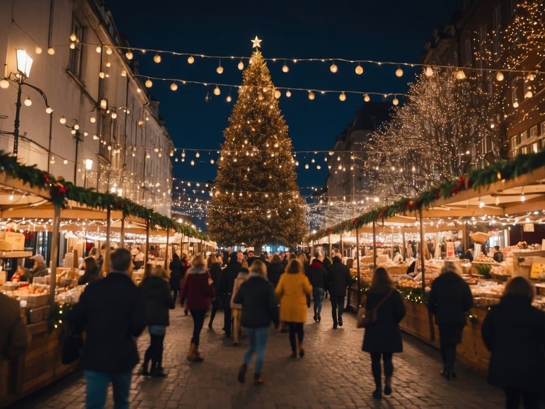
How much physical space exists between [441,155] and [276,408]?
20844 millimetres

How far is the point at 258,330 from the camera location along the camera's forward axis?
7447mm

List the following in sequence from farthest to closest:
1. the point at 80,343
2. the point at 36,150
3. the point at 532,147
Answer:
the point at 532,147 > the point at 36,150 > the point at 80,343

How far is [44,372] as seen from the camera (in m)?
7.11

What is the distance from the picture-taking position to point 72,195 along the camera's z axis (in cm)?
822

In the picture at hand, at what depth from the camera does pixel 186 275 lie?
32.3 ft

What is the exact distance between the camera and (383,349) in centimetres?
675

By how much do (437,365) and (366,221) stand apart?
6195 mm

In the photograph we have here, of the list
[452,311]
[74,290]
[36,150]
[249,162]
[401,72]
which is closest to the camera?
[452,311]

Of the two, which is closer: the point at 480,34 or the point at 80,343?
the point at 80,343

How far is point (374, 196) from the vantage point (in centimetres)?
3716

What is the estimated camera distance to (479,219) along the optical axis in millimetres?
15628

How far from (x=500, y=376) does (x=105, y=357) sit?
11.5 feet

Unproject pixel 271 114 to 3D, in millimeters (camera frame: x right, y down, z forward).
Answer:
(-82, -7137, 40598)

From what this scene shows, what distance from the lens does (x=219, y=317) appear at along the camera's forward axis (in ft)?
53.7

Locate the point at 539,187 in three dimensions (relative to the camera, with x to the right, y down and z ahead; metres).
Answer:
(4.72, -0.30, 9.16)

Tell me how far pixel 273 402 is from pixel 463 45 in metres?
32.8

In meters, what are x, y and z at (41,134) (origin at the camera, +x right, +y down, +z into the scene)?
(-8.81, -2.65, 19.39)

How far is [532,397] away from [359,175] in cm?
6574

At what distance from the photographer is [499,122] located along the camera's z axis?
954 inches

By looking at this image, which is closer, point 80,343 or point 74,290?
point 80,343

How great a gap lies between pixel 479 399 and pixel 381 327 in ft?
5.16

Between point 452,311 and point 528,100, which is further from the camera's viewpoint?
point 528,100
